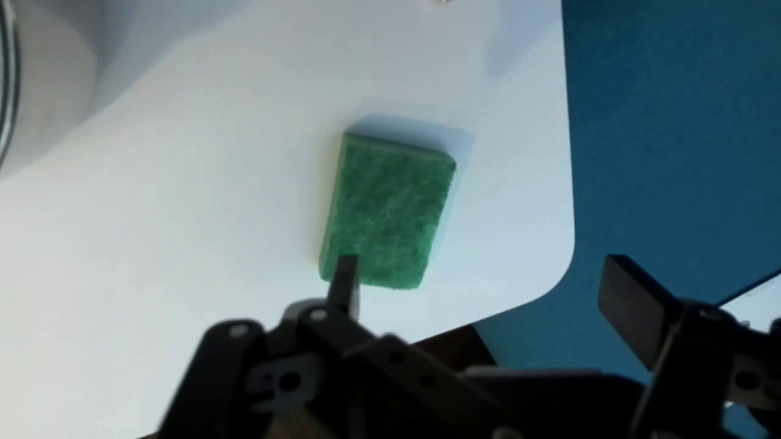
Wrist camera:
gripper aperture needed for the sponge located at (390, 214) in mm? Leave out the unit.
62
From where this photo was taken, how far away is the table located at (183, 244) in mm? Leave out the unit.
251
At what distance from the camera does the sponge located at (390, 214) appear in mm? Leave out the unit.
247
